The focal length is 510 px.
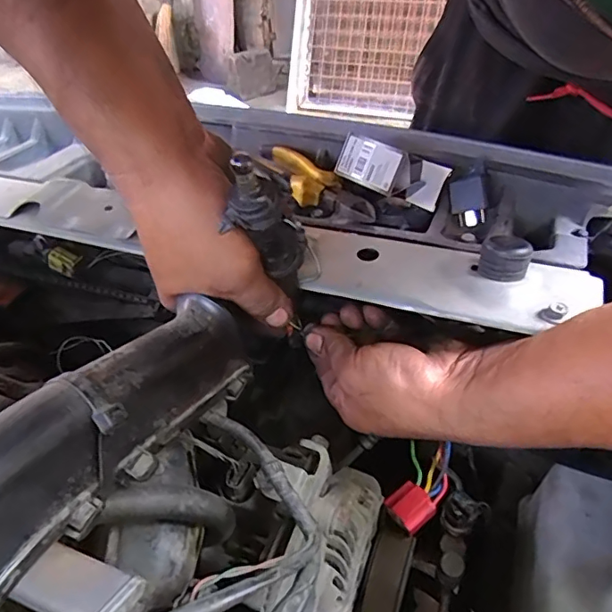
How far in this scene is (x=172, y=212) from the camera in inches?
10.25

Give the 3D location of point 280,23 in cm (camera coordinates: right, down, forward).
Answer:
(-13.0, -144.6, 261.4)

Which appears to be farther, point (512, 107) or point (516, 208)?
point (512, 107)

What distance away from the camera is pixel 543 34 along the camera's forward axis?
38.0cm

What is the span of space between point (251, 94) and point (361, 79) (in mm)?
653

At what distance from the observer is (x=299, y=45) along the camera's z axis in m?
2.219

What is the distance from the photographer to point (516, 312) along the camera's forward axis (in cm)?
31.3

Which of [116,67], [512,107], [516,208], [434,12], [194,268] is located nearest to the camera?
[116,67]

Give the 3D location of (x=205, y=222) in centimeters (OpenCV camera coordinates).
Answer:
(-5.2, -4.3, 26.5)

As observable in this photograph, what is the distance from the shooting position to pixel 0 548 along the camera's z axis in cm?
19.0

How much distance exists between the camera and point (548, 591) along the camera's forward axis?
330 millimetres

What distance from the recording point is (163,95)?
0.263 meters

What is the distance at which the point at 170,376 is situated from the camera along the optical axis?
0.265 meters

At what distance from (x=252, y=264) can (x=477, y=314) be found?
0.142 metres

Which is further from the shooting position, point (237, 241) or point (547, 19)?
point (547, 19)

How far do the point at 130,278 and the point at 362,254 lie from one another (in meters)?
0.263

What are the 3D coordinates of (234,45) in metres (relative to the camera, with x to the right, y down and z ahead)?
(-0.370, -1.346, 2.633)

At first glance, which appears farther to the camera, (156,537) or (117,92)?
(156,537)

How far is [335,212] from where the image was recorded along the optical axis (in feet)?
1.349

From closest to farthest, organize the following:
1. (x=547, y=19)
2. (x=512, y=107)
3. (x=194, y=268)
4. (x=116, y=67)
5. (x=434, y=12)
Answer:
(x=116, y=67) → (x=194, y=268) → (x=547, y=19) → (x=512, y=107) → (x=434, y=12)

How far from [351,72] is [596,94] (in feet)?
6.456

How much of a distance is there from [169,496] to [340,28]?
230.5cm

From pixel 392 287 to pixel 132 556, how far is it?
0.221m
